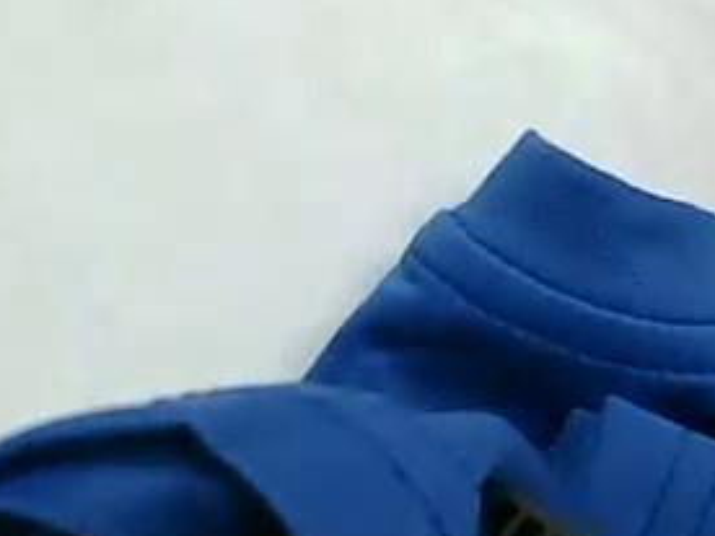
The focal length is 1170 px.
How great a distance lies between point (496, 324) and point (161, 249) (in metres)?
0.077

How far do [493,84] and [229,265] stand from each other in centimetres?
6.0

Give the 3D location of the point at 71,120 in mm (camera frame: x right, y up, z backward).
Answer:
(-55, 28, -236)

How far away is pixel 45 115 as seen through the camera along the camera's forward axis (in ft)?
0.778

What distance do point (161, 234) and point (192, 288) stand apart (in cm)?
1.2

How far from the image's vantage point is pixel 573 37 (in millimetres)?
213

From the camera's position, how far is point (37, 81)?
9.40 inches

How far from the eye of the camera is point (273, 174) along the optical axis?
22.4 centimetres

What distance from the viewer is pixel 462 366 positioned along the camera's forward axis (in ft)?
0.595

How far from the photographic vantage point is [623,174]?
8.13 inches

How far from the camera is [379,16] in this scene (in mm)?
223

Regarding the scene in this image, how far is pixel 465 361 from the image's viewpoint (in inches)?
7.14

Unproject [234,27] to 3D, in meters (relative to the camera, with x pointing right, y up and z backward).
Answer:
(-0.023, 0.046, -0.230)

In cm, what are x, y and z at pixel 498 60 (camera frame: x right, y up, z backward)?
(2.6, 3.8, -21.6)

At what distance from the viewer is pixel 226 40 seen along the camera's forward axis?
0.230 metres

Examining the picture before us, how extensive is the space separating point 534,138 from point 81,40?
9.6 centimetres
